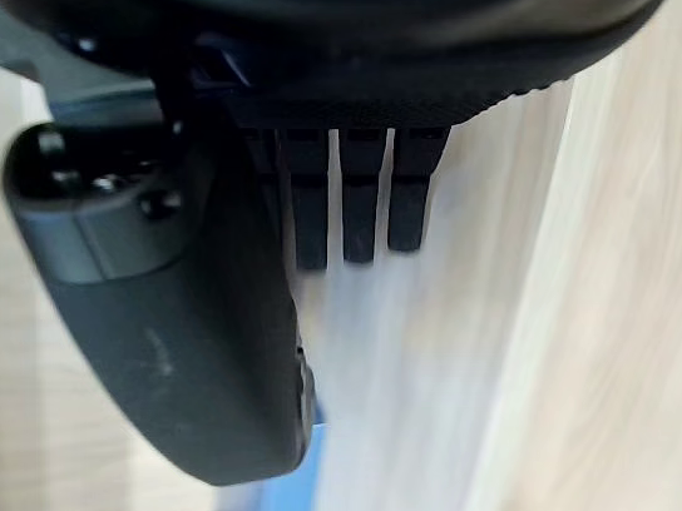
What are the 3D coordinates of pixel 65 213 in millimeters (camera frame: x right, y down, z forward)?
(-30, -5, 42)

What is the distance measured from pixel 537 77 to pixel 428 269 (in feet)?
0.36

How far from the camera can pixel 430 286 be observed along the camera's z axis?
16.8cm

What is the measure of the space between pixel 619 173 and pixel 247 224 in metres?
0.20

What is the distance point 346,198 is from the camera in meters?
0.14

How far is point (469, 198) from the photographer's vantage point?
147mm

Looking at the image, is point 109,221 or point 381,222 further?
point 381,222

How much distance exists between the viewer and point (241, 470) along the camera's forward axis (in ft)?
0.26

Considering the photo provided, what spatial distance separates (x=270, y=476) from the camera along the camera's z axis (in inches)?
3.36

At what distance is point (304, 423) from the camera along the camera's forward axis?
8.9 cm

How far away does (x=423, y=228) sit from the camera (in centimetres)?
15.8

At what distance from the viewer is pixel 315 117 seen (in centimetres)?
7.0

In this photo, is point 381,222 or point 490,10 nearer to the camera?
point 490,10

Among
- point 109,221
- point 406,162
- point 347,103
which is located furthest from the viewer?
point 406,162

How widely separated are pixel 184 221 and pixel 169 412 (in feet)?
0.10

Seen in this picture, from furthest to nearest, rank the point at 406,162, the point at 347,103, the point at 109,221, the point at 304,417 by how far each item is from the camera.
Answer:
1. the point at 406,162
2. the point at 304,417
3. the point at 347,103
4. the point at 109,221

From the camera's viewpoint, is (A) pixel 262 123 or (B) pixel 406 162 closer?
(A) pixel 262 123

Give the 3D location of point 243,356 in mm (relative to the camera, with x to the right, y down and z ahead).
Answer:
(-16, 16, 62)

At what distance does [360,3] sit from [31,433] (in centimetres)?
40.2

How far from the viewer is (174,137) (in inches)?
1.88

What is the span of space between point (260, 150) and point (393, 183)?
4.9 centimetres

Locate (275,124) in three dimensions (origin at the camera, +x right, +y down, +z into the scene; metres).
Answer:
(-0.013, -0.026, 0.073)

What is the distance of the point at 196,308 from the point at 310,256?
4.19 inches
